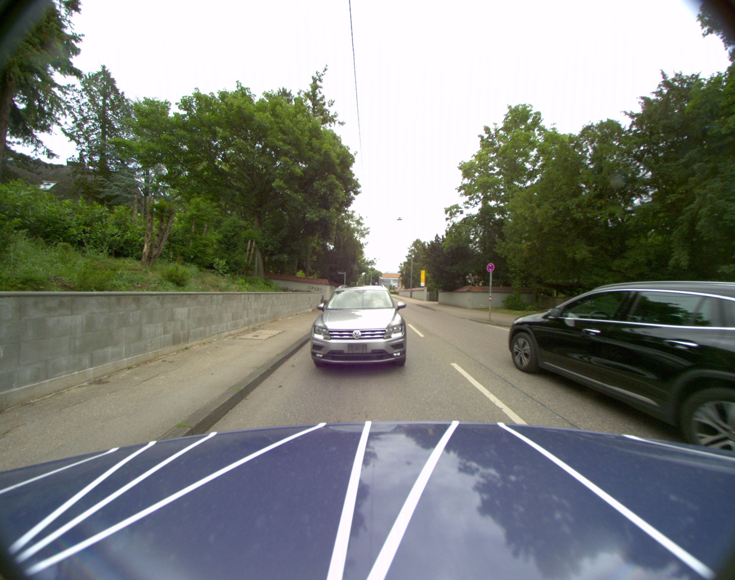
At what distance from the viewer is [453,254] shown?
23.7 metres

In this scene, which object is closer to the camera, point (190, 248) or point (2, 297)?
point (2, 297)

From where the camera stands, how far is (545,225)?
41.2 ft

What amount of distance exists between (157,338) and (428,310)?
63.9ft

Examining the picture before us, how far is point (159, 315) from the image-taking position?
4.83 m

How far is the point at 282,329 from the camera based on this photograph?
950 centimetres

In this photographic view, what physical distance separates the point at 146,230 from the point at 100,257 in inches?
81.9

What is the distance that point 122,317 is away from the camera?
4.08 meters

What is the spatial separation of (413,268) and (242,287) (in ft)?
155

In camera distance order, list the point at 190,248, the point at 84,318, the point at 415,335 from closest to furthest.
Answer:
1. the point at 84,318
2. the point at 415,335
3. the point at 190,248

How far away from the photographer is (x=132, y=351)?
168 inches

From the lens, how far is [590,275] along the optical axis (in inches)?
516

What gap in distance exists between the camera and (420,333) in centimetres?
954

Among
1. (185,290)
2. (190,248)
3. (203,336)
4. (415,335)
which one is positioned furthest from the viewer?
(190,248)

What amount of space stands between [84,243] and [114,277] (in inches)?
84.1

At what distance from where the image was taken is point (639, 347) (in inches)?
106

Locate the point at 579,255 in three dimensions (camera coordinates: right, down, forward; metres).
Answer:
(9.77, -1.74, 11.97)

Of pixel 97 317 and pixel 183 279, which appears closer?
pixel 97 317

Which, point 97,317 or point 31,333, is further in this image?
point 97,317

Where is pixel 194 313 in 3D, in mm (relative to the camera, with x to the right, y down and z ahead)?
(-3903, 469, 5786)

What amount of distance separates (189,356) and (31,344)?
267 centimetres

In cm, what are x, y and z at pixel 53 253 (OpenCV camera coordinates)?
(-708, -89, 579)

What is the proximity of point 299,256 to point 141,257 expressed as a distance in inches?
436
